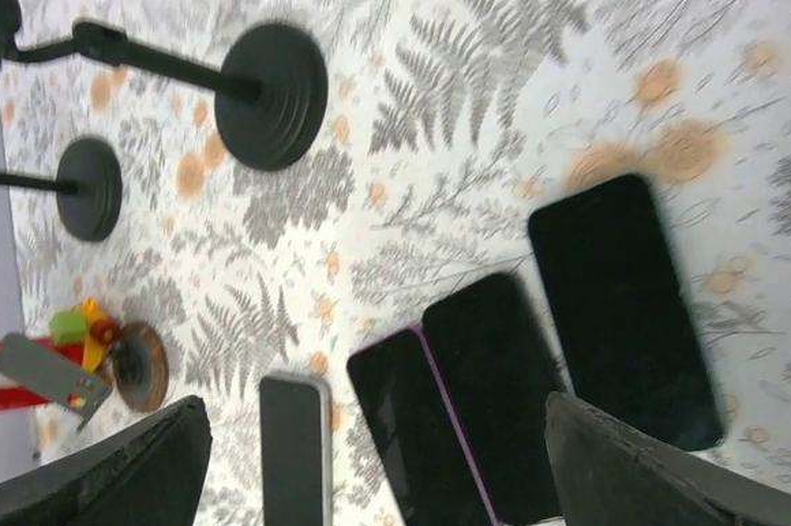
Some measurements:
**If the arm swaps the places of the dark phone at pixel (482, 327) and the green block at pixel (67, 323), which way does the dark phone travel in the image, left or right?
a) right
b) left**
b

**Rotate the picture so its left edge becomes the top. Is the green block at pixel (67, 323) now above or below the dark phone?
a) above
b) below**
a

